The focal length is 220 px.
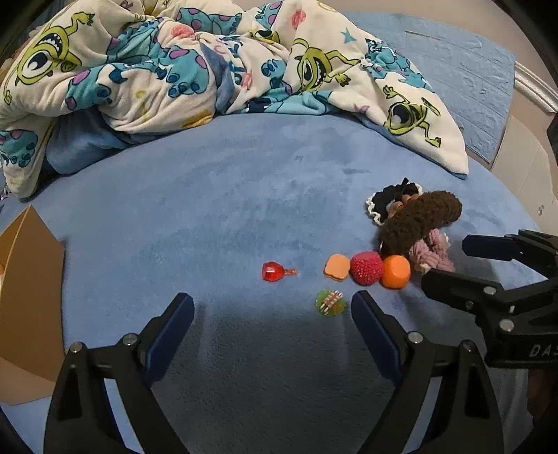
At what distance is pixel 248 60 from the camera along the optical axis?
37.5cm

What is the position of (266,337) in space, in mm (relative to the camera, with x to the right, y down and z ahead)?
(-4, 65, 124)

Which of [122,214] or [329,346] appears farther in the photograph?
[122,214]

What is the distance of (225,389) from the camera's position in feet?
0.329

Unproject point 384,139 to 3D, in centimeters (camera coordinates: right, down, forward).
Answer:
(19.6, -16.7, 31.6)

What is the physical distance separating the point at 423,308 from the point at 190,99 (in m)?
0.479

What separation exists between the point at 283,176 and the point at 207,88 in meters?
0.302

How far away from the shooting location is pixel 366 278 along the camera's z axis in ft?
0.453

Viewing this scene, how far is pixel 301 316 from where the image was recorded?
5.23 inches

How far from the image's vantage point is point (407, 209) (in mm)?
150

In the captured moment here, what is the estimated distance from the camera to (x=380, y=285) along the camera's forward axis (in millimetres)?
144

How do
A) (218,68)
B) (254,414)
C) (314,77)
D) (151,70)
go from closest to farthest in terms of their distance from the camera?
(254,414)
(151,70)
(218,68)
(314,77)

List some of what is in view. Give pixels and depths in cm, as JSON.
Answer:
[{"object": "red gem-like trinket", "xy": [273, 271], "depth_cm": 14.9}, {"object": "little green disc", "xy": [330, 303], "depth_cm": 13.1}, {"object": "rumpled cartoon-monster blanket", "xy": [209, 63], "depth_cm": 33.4}, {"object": "orange cap", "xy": [395, 271], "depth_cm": 13.4}, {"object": "blue bedspread", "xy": [244, 196], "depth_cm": 21.8}, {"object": "bumpy red ball", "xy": [366, 268], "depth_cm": 13.7}]

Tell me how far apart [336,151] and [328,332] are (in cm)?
24.7

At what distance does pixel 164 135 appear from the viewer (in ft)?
1.237

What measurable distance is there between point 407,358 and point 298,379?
0.226ft

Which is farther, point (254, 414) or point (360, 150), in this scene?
point (360, 150)

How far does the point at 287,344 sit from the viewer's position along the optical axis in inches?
4.75
